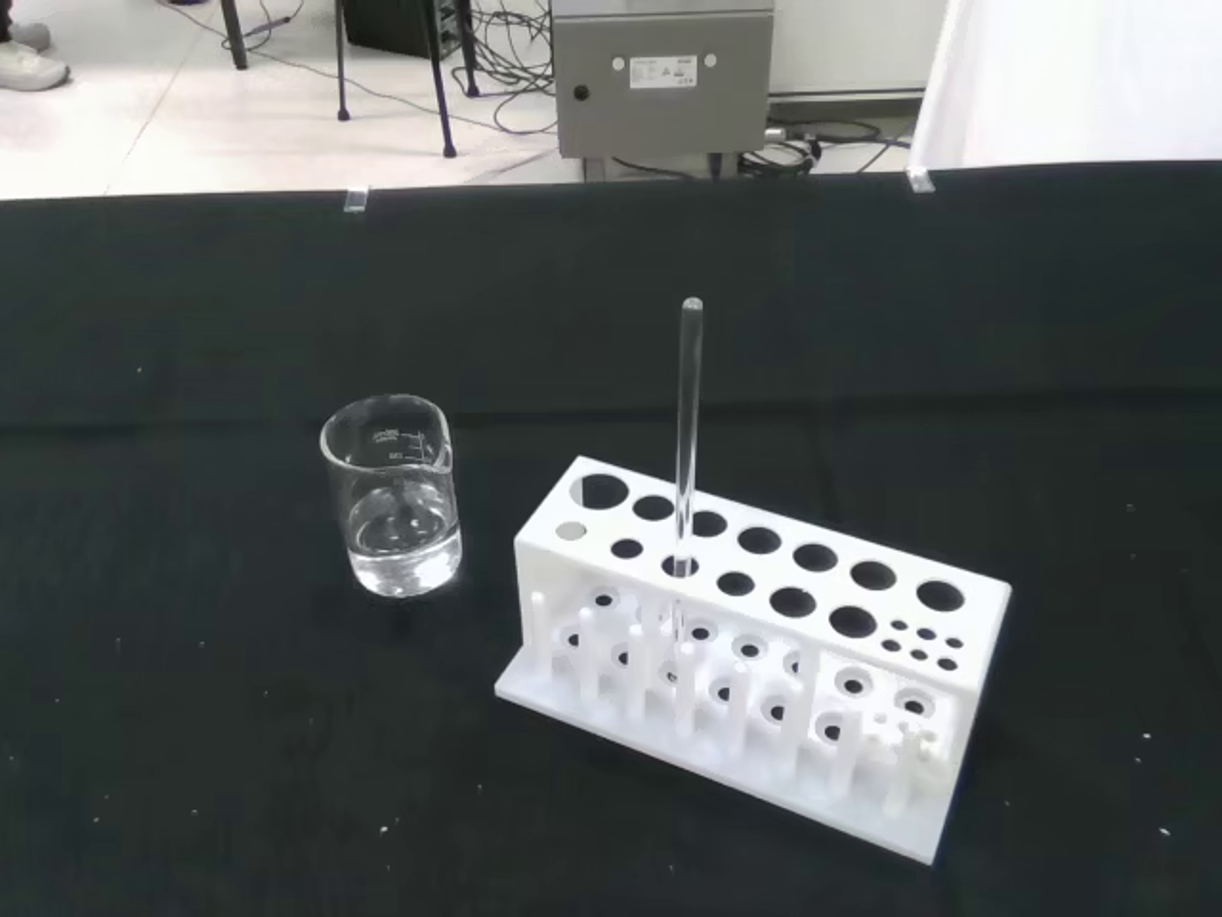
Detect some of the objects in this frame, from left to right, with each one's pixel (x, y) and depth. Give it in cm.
1. white shoe: [21, 69], 302.5 cm
2. white shoe: [37, 37], 318.7 cm
3. glass beaker: [388, 457], 67.4 cm
4. gray metal box: [636, 77], 240.6 cm
5. glass stirring rod: [692, 310], 44.3 cm
6. white test tube rack: [833, 679], 56.1 cm

